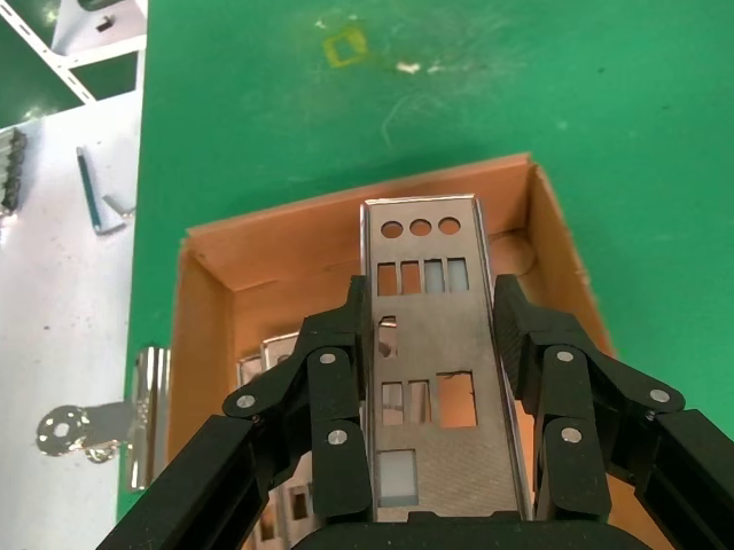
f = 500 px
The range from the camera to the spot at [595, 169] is 27.5 cm.
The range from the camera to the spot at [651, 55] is 30.1 cm.
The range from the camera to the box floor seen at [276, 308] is 27.9 cm.
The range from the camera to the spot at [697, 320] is 22.5 cm.
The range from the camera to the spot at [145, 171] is 35.4 cm.
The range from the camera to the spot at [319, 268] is 27.7 cm.
